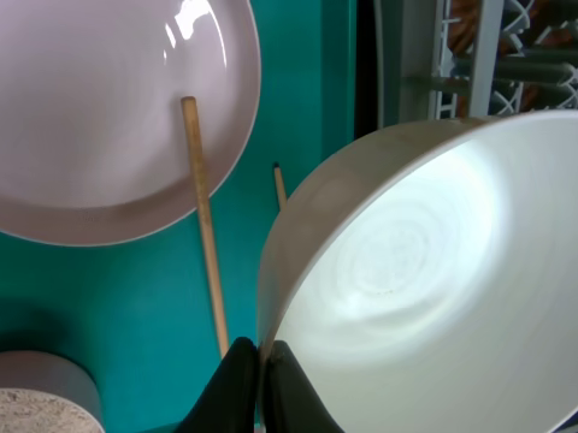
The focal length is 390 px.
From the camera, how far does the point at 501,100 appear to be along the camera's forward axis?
0.871 feet

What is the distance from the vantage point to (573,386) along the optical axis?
0.423 feet

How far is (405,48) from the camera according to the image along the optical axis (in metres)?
0.20

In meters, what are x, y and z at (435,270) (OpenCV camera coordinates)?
(0.052, 0.019, 0.145)

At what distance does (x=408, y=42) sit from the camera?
19.8 cm

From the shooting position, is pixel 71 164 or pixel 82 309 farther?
pixel 82 309

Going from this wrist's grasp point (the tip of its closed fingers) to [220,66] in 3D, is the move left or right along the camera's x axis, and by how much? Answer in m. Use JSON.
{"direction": "left", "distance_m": 0.030}

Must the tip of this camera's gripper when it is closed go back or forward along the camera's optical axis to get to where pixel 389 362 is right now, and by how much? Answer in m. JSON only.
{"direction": "forward", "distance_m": 0.052}

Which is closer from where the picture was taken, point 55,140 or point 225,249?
point 55,140

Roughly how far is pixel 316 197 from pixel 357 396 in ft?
0.28

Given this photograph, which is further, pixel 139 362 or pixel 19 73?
pixel 139 362

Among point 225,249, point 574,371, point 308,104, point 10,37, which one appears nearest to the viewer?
point 574,371

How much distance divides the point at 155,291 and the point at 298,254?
20.9cm

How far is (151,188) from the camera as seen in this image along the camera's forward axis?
0.759 ft

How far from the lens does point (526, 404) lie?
135 mm

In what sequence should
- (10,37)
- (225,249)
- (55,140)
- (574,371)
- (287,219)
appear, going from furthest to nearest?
(225,249), (55,140), (10,37), (574,371), (287,219)

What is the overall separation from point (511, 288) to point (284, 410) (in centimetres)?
11.3

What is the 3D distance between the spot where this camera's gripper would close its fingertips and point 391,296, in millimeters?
67

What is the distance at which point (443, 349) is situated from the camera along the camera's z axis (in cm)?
14.8

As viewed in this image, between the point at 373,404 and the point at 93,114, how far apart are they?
0.644 feet

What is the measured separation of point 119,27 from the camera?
0.643 feet

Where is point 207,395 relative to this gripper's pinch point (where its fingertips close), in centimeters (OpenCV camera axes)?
(-0.6, -0.4, -3.1)

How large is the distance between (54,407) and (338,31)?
0.987 ft

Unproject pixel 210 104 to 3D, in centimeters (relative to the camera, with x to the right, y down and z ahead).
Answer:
(-4.6, -6.5, 22.3)

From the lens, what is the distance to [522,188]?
125 millimetres

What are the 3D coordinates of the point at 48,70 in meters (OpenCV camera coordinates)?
(-0.124, -0.076, 0.193)

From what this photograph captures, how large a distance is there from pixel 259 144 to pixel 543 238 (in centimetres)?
16.2
